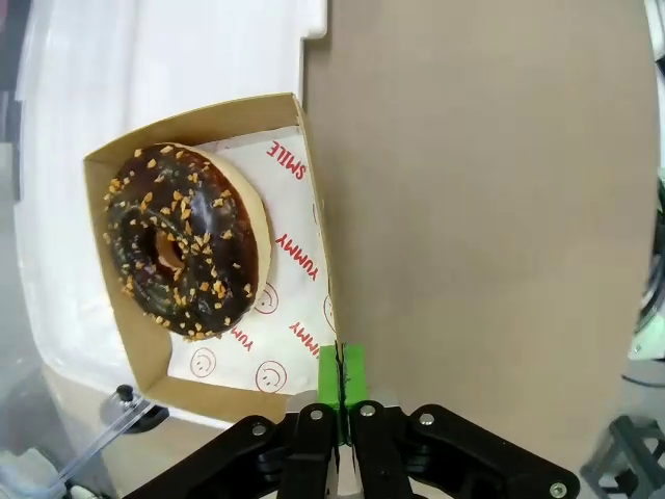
How far from the camera would you say point x=124, y=231 is?
=> Looks like 15.2 cm.
How far back from the lens is point x=121, y=157?
=> Roughly 16.6 cm.
What's the depth of point x=582, y=301 in this frame?
=> That's 23.1 cm.
Tell me the distance from the viewpoint to point x=99, y=448.
=> Its depth is about 20.2 cm.
